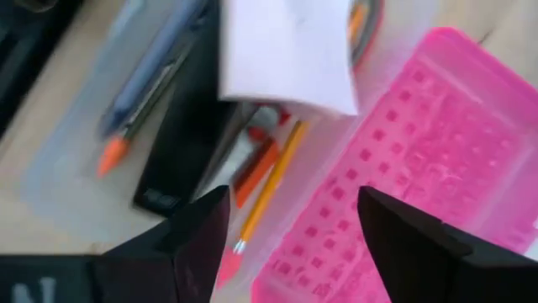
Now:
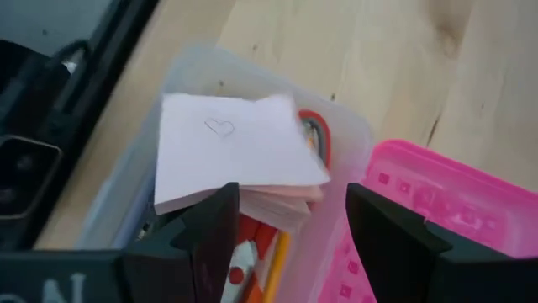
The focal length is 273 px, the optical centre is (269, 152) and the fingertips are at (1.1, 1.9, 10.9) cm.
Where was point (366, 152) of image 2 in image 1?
[416, 39]
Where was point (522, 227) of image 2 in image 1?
[533, 149]
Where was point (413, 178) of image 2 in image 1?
[449, 83]
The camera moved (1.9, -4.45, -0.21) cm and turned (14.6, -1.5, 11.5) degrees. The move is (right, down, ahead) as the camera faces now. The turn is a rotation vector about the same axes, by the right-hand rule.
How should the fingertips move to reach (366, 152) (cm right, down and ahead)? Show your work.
Same point in image 1: (416, 39)
Lens distortion: small
Corrected for the turn = (416, 39) rotated by (-14.6, 1.5, -11.5) degrees = (396, 88)
Parallax in y = 88 − 152 = -64 px
Pixels from centre = 88 − 152 = -64 px
Depth = (focal length × move down − pixels from centre × move ahead) / parallax = (273 × (-4.45) − (-64) × (-0.21)) / (-64) = (-1214.85 − 13.44) / (-64) = -1228.29 / (-64) = 19.2 cm
Right of the camera = (x − centre x) × depth / focal length = (366 − 269) × 19.2 / 273 = 6.8 cm
Down from the camera = (y − centre y) × depth / focal length = (152 − 152) × 19.2 / 273 = 0.0 cm
From the fingertips = (right, down, depth) − fingertips = (6.8, 0.0, 19.2) − (1.1, 1.9, 10.9) = (5.7, -1.9, 8.3) cm
Between the fingers? no
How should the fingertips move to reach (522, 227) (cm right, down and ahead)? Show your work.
Same point in image 1: (533, 149)
Lens distortion: small
Corrected for the turn = (533, 149) rotated by (-14.6, 1.5, -11.5) degrees = (549, 164)
Parallax in y = 164 − 227 = -63 px
Pixels from centre = 164 − 152 = 12 px
Depth = (focal length × move down − pixels from centre × move ahead) / parallax = (273 × (-4.45) − 12 × (-0.21)) / (-63) = (-1214.85 − (-2.52)) / (-63) = -1212.33 / (-63) = 19.2 cm
Right of the camera ≈ 18.0 cm
Down from the camera ≈ 5.3 cm
From the fingertips = (right, down, depth) − fingertips = (18.0, 5.3, 19.2) − (1.1, 1.9, 10.9) = (16.9, 3.4, 8.3) cm
Between the fingers? no
